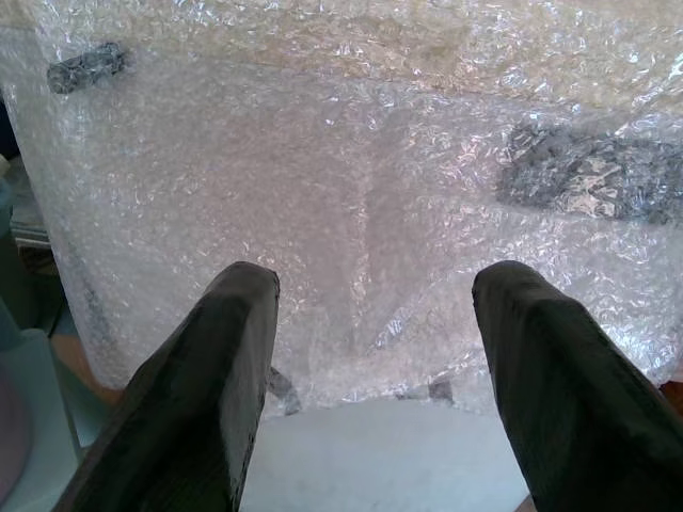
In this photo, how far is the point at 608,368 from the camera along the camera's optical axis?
6.1cm

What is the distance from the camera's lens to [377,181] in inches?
10.50

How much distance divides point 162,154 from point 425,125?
0.165m

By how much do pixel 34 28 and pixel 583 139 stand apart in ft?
1.034

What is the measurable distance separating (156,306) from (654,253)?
0.339 metres

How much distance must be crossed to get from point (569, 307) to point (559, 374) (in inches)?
0.52

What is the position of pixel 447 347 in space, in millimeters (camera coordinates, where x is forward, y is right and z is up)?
(303, 73, -67)

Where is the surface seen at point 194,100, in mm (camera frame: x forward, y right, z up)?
(260, -89, 91)

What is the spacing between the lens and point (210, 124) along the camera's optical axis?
26.6cm

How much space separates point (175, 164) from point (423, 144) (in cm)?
15.7

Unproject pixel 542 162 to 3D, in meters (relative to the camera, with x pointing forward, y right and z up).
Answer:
(0.247, 0.113, 0.051)

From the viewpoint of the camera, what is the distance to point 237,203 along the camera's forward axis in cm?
28.9

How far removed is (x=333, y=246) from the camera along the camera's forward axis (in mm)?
295

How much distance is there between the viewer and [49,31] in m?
0.248

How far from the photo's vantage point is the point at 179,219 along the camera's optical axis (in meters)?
0.294

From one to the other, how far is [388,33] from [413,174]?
0.078 metres

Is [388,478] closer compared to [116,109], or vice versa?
[116,109]

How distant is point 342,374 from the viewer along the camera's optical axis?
0.341 meters

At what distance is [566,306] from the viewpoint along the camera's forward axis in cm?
7.3

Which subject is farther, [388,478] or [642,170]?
[388,478]
